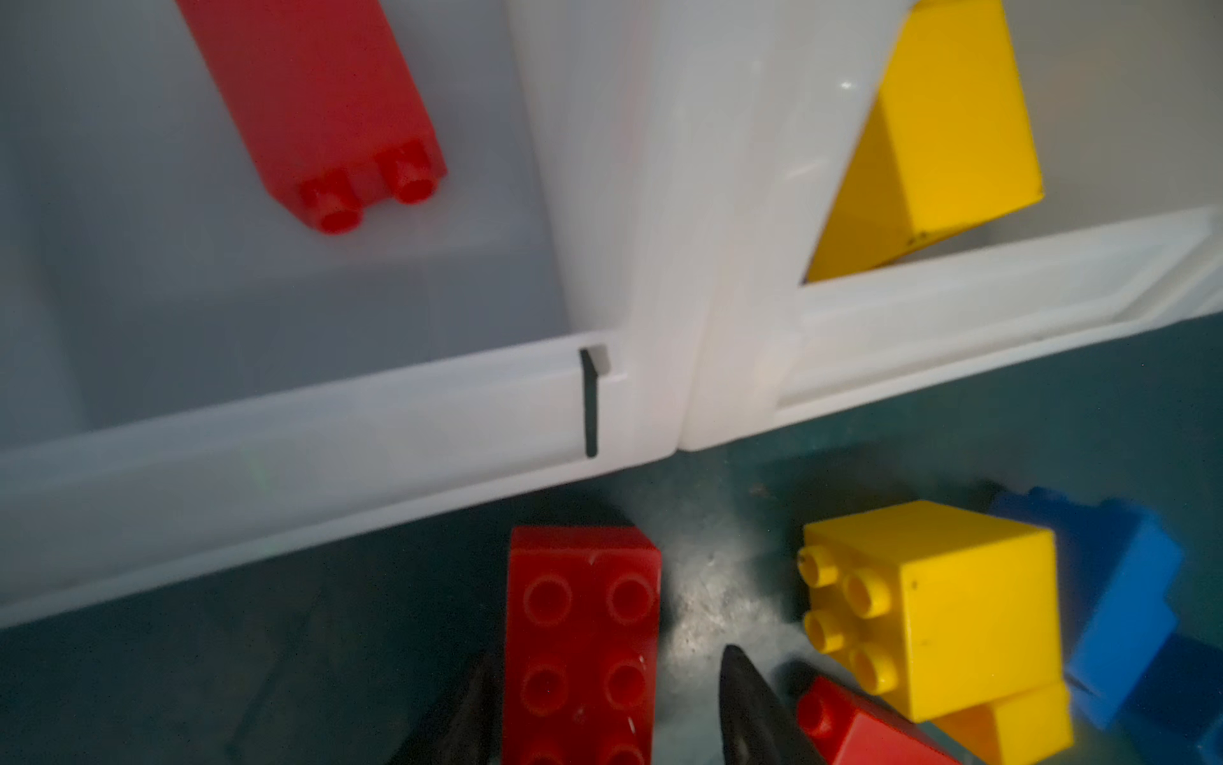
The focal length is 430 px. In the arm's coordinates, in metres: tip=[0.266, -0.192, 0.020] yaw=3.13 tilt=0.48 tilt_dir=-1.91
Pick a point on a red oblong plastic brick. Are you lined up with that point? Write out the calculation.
Red oblong plastic brick: pixel (583, 575)
Going straight down, the gripper lands at: (599, 659)
Error right in the picture ≈ -0.004 m
Error up in the picture ≈ 0.020 m
Picture right, in the arm's axes = (cos(yaw), sin(yaw)) = (cos(3.13), sin(3.13)) = (-1.000, 0.012)
Picture up, in the arm's axes = (-sin(yaw), cos(yaw)) = (-0.012, -1.000)
Move = error right × picture right + error up × picture up = -0.004 × (-1.000, 0.012) + 0.020 × (-0.012, -1.000) = (0.004, -0.020) m
Target = tip + move = (0.266, -0.192) + (0.004, -0.020) = (0.270, -0.212) m
Distance to move = √(0.004² + (-0.020)²) = 0.02040 m
Lined up (within 0.02 m)? 0.02040 ≥ 0.02, so no
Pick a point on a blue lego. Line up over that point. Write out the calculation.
Blue lego: pixel (1110, 569)
Going straight down, the gripper lands at: (599, 659)
Error right in the picture ≈ 0.121 m
Error up in the picture ≈ 0.015 m
Picture right, in the arm's axes = (cos(yaw), sin(yaw)) = (cos(3.13), sin(3.13)) = (-1.000, 0.012)
Picture up, in the arm's axes = (-sin(yaw), cos(yaw)) = (-0.012, -1.000)
Move = error right × picture right + error up × picture up = 0.121 × (-1.000, 0.012) + 0.015 × (-0.012, -1.000) = (-0.121, -0.014) m
Target = tip + move = (0.266, -0.192) + (-0.121, -0.014) = (0.145, -0.206) m
Distance to move = √((-0.121)² + (-0.014)²) = 0.122 m
Already lined up (within 0.02 m)? 0.122 ≥ 0.02, so no
